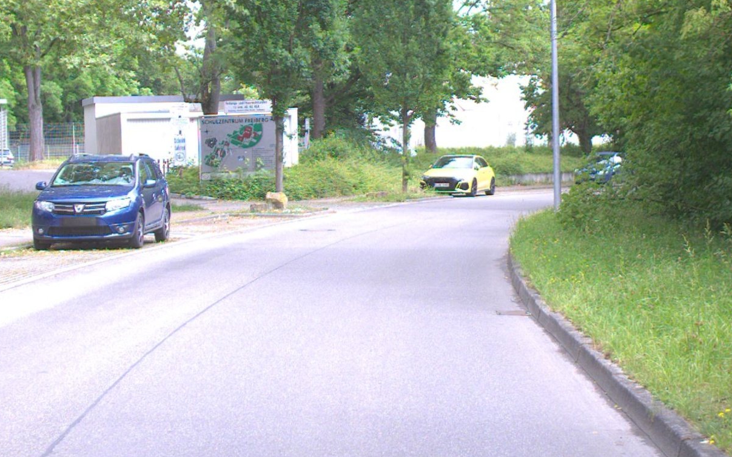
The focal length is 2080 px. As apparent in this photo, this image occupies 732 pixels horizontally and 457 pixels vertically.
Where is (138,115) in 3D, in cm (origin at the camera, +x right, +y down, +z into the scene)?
(-842, -416, 7667)

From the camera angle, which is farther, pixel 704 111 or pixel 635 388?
pixel 704 111

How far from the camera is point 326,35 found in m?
50.9

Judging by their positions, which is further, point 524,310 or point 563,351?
point 524,310

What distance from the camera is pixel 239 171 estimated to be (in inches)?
2575

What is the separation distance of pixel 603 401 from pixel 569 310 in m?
5.75

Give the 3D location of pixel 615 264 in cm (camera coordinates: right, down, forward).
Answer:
(268, 39, 2239)

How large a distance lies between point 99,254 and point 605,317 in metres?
15.9

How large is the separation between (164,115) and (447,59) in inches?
588

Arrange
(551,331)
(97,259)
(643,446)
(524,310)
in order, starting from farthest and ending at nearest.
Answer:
(97,259), (524,310), (551,331), (643,446)

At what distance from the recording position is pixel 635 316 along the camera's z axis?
15829mm

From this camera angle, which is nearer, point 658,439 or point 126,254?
point 658,439

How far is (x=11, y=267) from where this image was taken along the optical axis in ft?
92.8

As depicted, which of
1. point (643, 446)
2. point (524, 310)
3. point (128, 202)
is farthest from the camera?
point (128, 202)

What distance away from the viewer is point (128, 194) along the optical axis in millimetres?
32443

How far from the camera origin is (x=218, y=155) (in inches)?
3049

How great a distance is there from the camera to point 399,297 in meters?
22.7

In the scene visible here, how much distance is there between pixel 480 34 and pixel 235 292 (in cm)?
5726

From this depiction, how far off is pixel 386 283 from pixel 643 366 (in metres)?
11.9

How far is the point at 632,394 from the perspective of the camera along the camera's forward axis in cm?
1317

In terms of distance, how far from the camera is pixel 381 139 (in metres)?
78.8

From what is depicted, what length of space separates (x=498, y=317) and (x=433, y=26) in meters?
45.8

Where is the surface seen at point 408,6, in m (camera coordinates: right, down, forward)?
(1.33, -6.96, 65.68)
